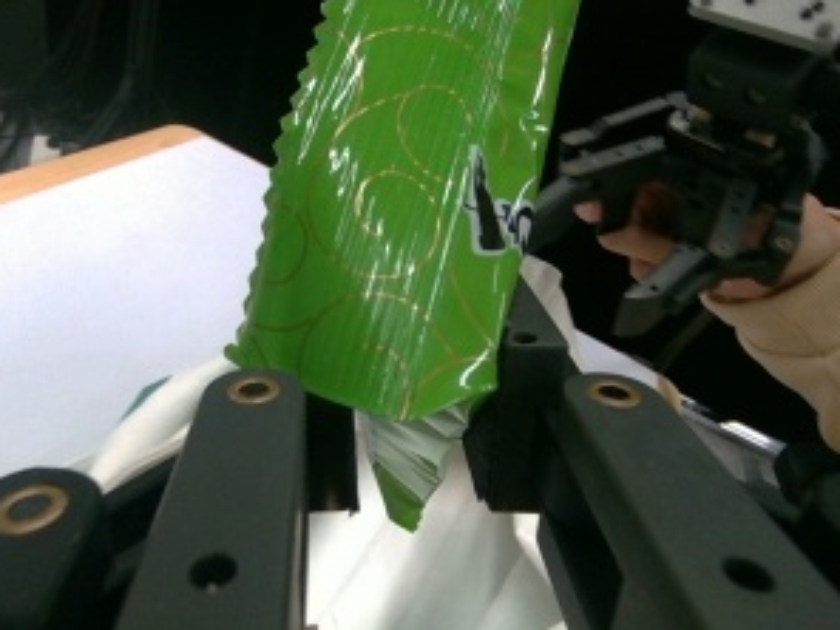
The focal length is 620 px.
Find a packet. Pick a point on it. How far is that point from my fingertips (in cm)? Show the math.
Where the fingertips would meet: pixel (412, 326), depth ≈ 11.2 cm
Packet: pixel (410, 217), depth ≈ 8.9 cm
Forward = object depth - fingertip depth = 8.9 - 11.2 = -2.3 cm
Right of the fingertips ≈ -0.2 cm
Down from the fingertips ≈ -1.6 cm
Straight-line distance = √(forward² + right² + down²) = √((-2.3)² + (-0.2)² + (-1.6)²) = 2.8 cm
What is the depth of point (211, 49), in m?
1.47
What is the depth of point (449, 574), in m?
0.32
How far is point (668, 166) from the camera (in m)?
0.28
